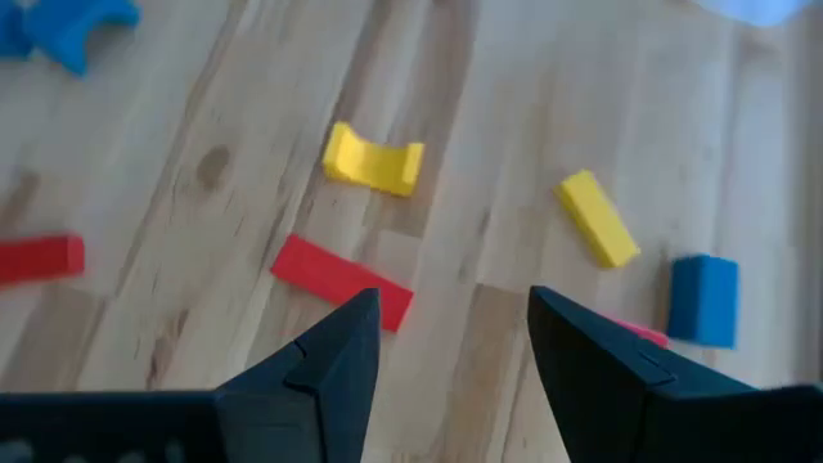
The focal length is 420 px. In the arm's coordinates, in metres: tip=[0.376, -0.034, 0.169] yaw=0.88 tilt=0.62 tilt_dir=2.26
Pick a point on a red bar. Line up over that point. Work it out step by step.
Red bar: pixel (341, 282)
Spot straight below the gripper: (401, 322)
Error right in the image ~ -0.039 m
Error up in the image ~ 0.026 m
Image right, in the arm's axes = (cos(yaw), sin(yaw)) = (cos(0.88), sin(0.88)) = (0.637, 0.771)
Image up, in the arm's axes = (-sin(yaw), cos(yaw)) = (-0.771, 0.637)
Move = error right * image right + error up * image up = -0.039 * (0.637, 0.771) + 0.026 * (-0.771, 0.637) = (-0.045, -0.014) m
Target = tip + move = (0.376, -0.034) + (-0.045, -0.014) = (0.331, -0.048) m
Distance to move = sqrt((-0.045)**2 + (-0.014)**2) = 0.047 m
Lined up before the move (within 0.02 m)? 0.047 >= 0.02, so no
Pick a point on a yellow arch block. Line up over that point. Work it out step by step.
Yellow arch block: pixel (374, 160)
Spot straight below the gripper: (401, 322)
Error right in the image ~ -0.021 m
Error up in the image ~ 0.113 m
Image right, in the arm's axes = (cos(yaw), sin(yaw)) = (cos(0.88), sin(0.88)) = (0.637, 0.771)
Image up, in the arm's axes = (-sin(yaw), cos(yaw)) = (-0.771, 0.637)
Move = error right * image right + error up * image up = -0.021 * (0.637, 0.771) + 0.113 * (-0.771, 0.637) = (-0.101, 0.056) m
Target = tip + move = (0.376, -0.034) + (-0.101, 0.056) = (0.275, 0.022) m
Distance to move = sqrt((-0.101)**2 + 0.056**2) = 0.115 m
Lined up before the move (within 0.02 m)? 0.115 >= 0.02, so no
